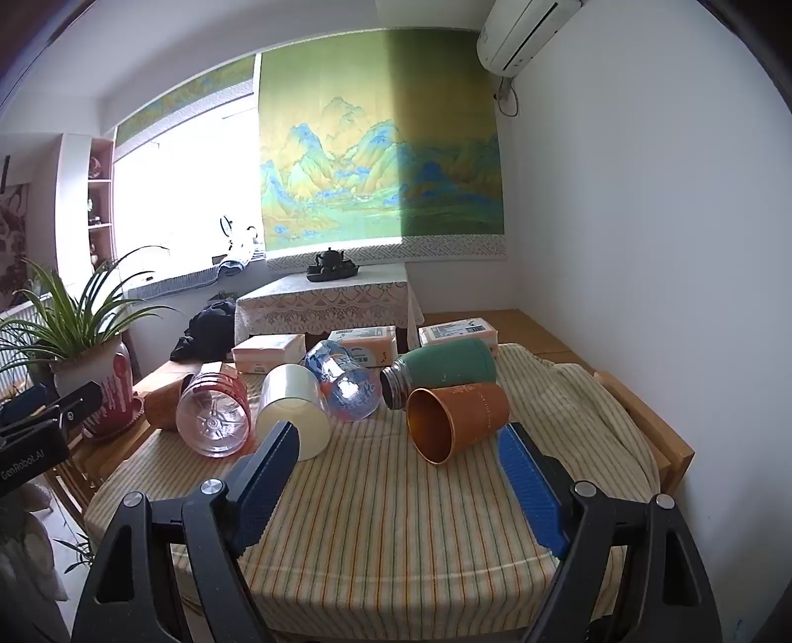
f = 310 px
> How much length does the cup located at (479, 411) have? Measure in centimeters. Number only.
10.0
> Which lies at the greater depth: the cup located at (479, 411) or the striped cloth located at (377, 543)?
cup
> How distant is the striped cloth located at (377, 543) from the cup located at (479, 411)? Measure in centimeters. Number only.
14.3
